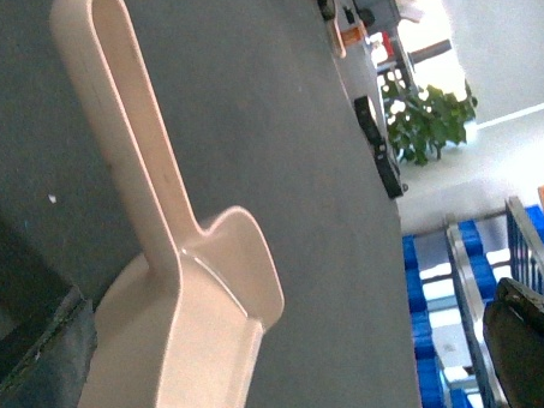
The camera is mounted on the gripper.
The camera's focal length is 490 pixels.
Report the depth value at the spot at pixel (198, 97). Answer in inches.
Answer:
around 17.9 inches
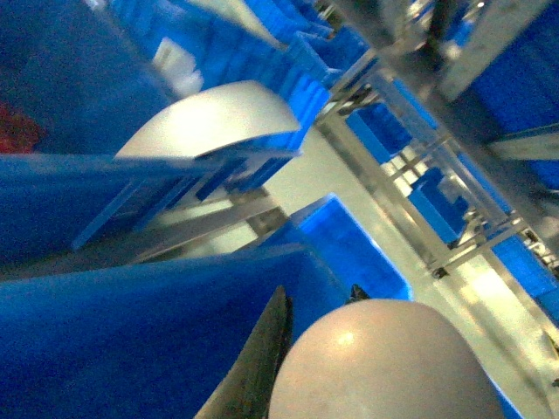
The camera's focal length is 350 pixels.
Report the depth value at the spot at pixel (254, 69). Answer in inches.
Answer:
around 23.2 inches
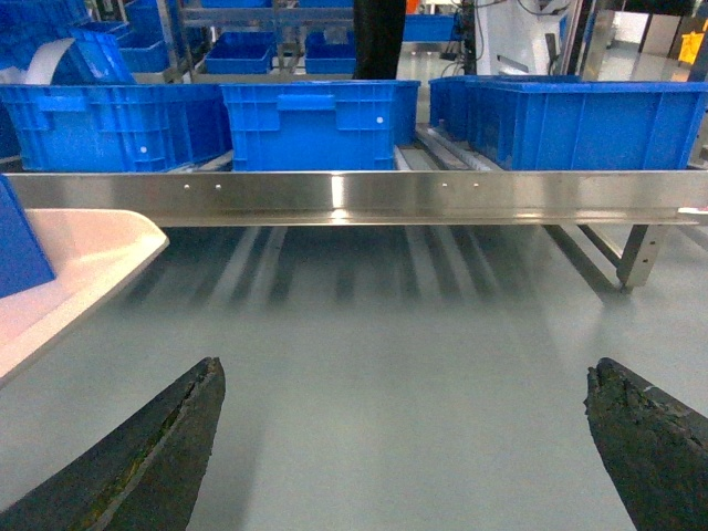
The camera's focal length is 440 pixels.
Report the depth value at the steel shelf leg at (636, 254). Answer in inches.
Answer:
around 41.7 inches
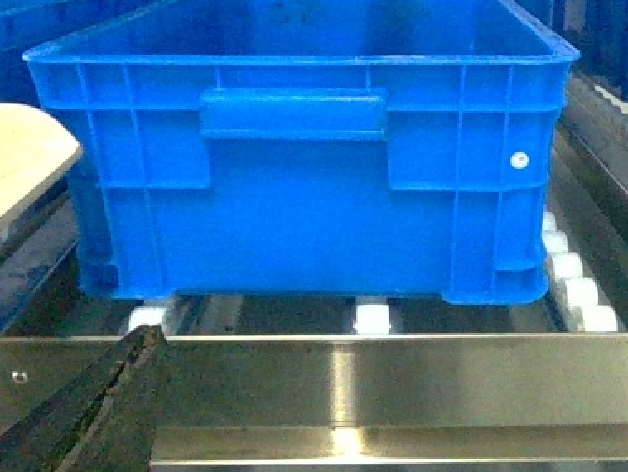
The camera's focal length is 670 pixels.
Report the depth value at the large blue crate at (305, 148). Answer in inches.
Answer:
around 15.4 inches
